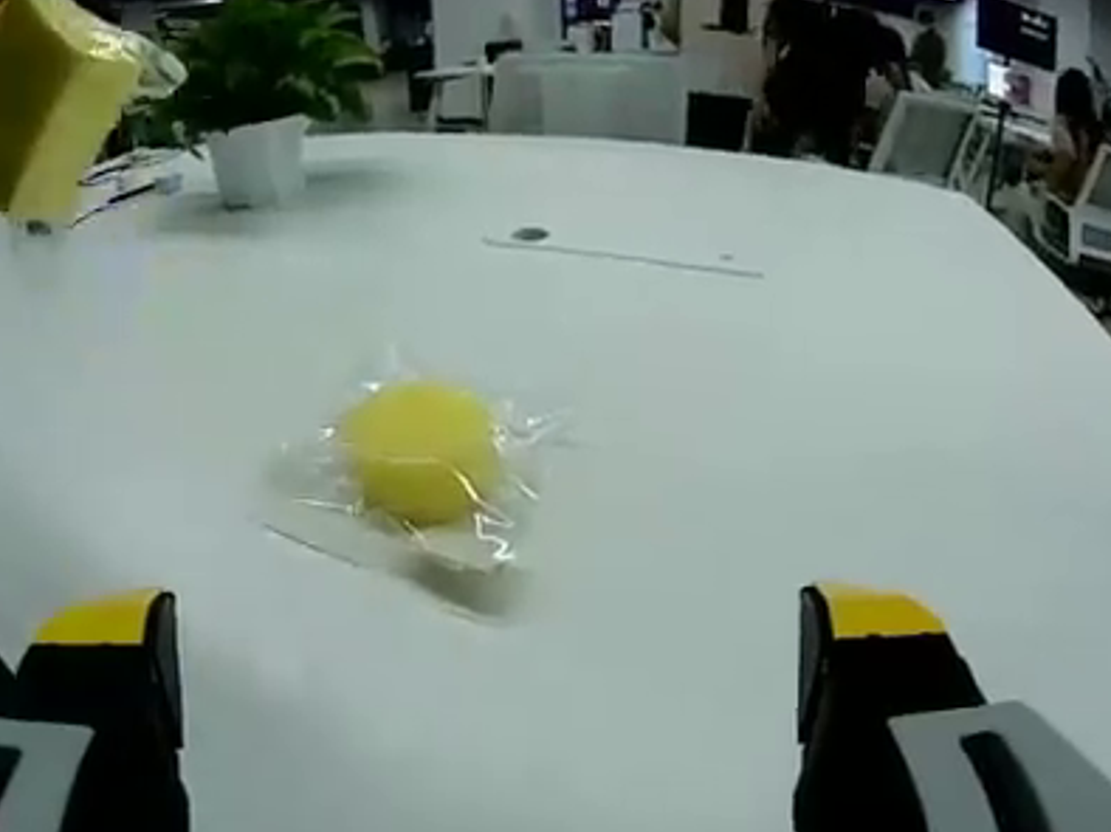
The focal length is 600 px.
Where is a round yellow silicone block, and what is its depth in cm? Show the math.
Pixel: (415, 438)
Opposite edges: (359, 478), (490, 427)
Span in the image = sqrt((490 - 359)^2 + (478 - 427)^2) = 141 px
Actual span ≈ 6.9 cm
Depth = focal length * actual span / span in the image = 600 * 6.9 / 141 = 29.4 cm
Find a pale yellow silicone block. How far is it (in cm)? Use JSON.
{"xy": [52, 77], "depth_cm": 16.1}
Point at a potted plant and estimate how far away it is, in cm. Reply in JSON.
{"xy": [277, 63], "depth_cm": 71.8}
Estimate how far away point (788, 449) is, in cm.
30.5
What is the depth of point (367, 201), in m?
0.778
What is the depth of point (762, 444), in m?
0.312
